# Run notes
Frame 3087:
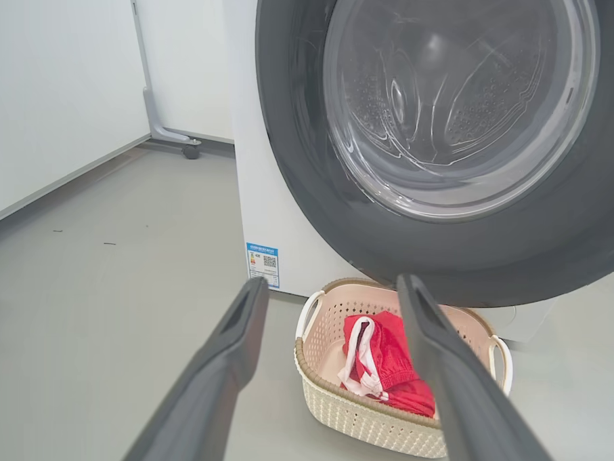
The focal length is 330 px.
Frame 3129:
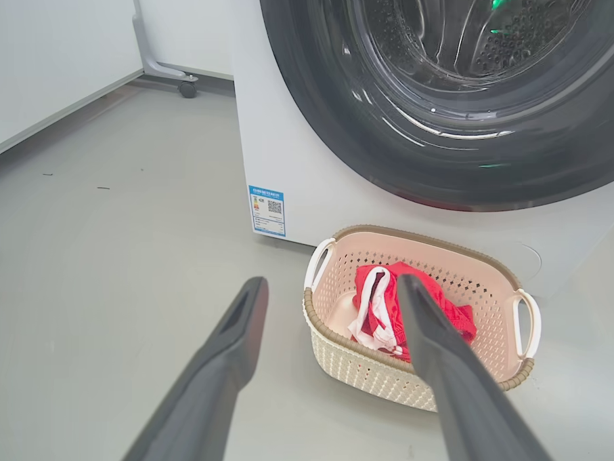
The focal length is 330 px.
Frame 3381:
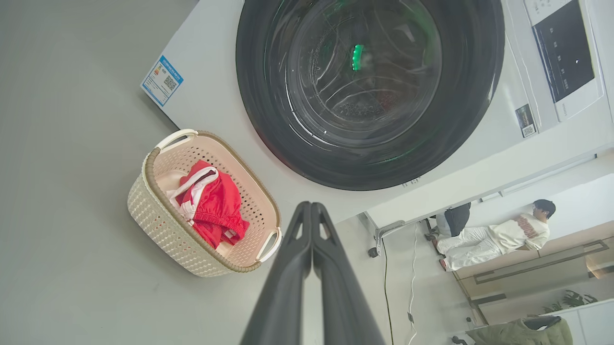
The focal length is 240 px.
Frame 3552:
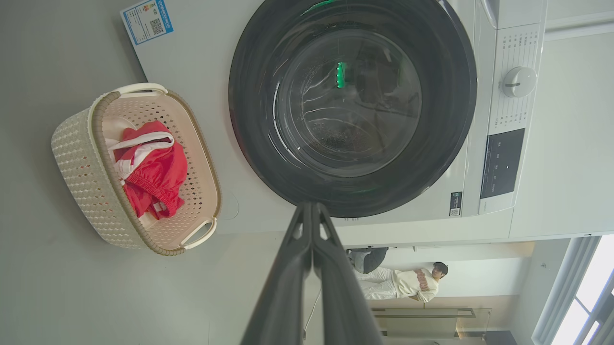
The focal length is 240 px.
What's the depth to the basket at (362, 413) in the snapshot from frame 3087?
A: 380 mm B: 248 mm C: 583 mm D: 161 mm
A
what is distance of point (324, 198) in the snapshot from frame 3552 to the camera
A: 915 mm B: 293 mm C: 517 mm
C
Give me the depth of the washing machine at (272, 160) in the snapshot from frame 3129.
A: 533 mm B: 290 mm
A
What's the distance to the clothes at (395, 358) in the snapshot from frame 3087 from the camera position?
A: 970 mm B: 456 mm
B
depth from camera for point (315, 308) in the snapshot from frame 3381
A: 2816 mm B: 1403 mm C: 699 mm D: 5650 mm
C
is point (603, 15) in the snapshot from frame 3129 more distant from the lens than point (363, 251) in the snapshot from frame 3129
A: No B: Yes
A
